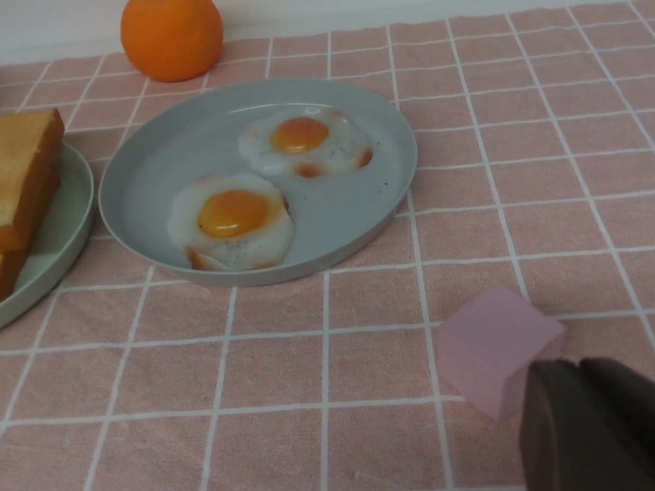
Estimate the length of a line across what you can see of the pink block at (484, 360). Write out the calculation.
Real span: about 4.6 cm
Endpoints: (460, 392), (528, 303)
Apparent span = sqrt((528 - 460)^2 + (392 - 303)^2) = 112 px
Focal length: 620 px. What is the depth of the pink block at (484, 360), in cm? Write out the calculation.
Distance = focal length * real span / apparent span = 620 * 4.6 / 112 = 25.5 cm
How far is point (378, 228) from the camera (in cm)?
32.8
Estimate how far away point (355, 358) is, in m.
0.280
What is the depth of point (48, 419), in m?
0.275
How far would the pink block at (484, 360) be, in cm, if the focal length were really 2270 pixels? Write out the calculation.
Distance = focal length * real span / apparent span = 2270 * 4.6 / 112 = 93.2 cm
